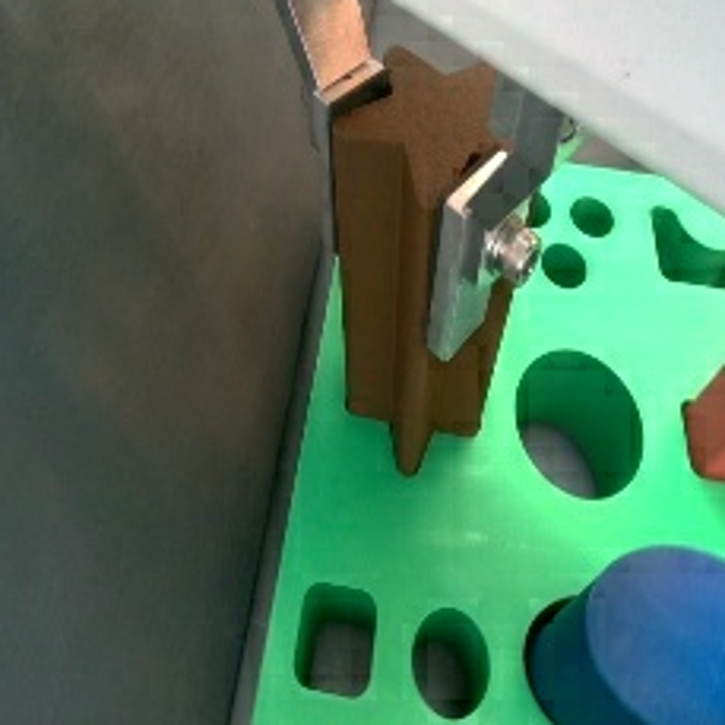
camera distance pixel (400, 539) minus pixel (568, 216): -6.7 centimetres
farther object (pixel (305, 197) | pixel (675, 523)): Pixel (305, 197)
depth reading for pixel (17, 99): 18.9 centimetres
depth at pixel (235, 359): 24.2 centimetres
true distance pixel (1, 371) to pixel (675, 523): 24.7 centimetres
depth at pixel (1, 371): 16.7 centimetres
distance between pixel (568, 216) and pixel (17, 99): 24.6 centimetres
